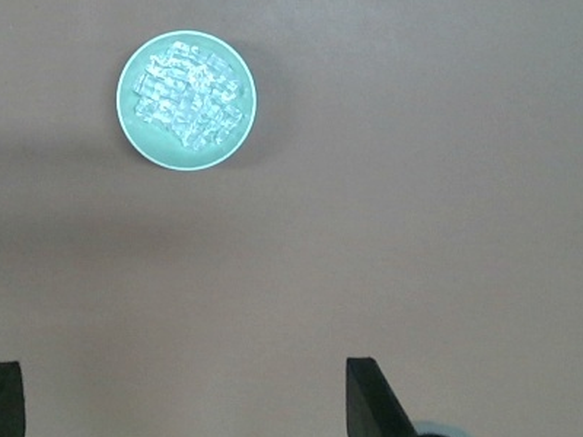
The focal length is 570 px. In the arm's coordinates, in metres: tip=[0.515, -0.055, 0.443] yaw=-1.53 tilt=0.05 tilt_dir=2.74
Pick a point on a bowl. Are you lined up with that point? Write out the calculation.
Bowl: at (188, 98)
Going straight down, the gripper lands at: (215, 160)
Gap right in the picture ~ -0.027 m
Gap up in the picture ~ 0.060 m
Picture right, in the arm's axes = (cos(yaw), sin(yaw)) = (cos(-1.53), sin(-1.53)) = (0.041, -0.999)
Picture up, in the arm's axes = (-sin(yaw), cos(yaw)) = (0.999, 0.041)
Move = gap right * picture right + gap up * picture up = -0.027 * (0.041, -0.999) + 0.060 * (0.999, 0.041) = (0.059, 0.029) m
Target = tip + move = (0.515, -0.055) + (0.059, 0.029) = (0.574, -0.026) m
Distance to move = sqrt(0.059**2 + 0.029**2) = 0.066 m
Lined up (within 0.02 m)? 0.066 >= 0.02, so no
